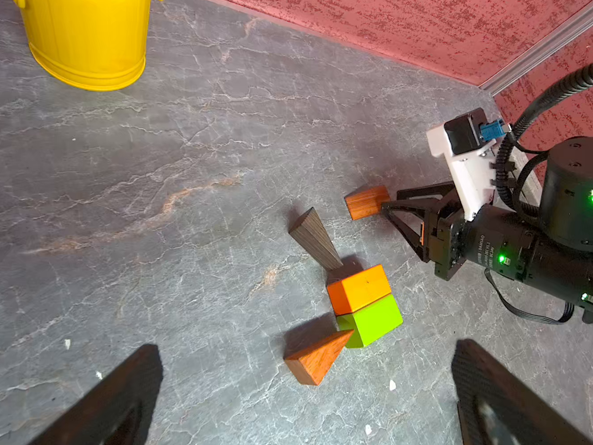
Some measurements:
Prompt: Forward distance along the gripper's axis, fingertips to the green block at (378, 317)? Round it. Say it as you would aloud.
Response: fifteen centimetres

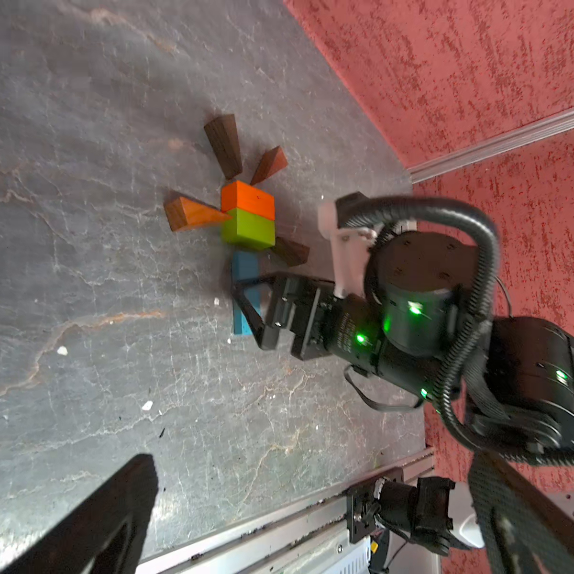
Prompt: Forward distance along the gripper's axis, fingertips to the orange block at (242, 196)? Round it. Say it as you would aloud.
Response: thirty-one centimetres

